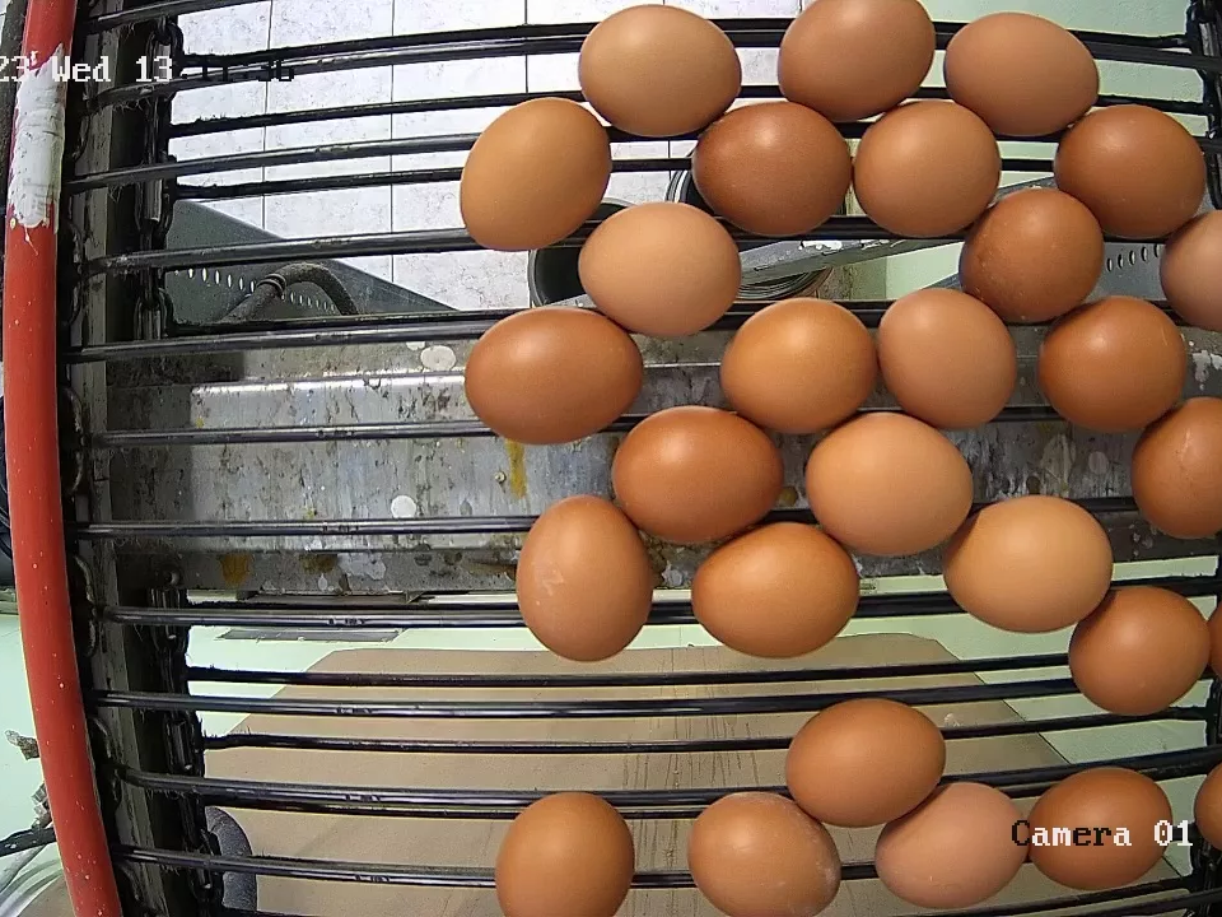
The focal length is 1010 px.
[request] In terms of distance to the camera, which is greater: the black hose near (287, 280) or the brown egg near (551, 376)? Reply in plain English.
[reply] The black hose is farther.
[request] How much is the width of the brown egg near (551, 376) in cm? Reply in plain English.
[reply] 4.3 centimetres
